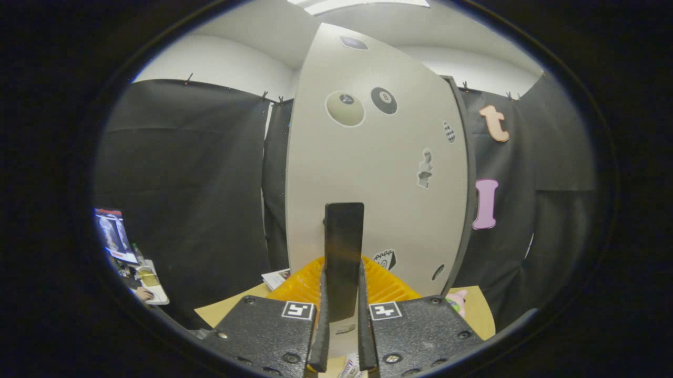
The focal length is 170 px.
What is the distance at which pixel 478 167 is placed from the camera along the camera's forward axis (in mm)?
750

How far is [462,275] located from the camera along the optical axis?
2.521ft

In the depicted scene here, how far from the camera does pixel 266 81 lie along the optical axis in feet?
3.999

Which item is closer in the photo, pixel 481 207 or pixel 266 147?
pixel 481 207

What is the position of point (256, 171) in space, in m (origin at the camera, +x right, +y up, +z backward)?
(-0.560, 0.185, -1.029)

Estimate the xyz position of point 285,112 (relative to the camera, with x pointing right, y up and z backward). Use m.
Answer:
(-0.405, 0.693, -1.058)

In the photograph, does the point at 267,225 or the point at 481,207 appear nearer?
the point at 481,207

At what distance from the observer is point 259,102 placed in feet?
3.165

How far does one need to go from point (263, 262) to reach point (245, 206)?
1.544 ft

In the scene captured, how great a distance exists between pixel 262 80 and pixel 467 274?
8.125 feet

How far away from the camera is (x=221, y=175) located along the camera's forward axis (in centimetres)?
83.3

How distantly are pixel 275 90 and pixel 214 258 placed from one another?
176.8 centimetres

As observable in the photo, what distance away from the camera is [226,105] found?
2.501ft

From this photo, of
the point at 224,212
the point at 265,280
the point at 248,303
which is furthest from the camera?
the point at 224,212

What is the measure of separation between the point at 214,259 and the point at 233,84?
1.560m

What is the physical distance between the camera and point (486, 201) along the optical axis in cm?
72.6

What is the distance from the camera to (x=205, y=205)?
76.0 centimetres
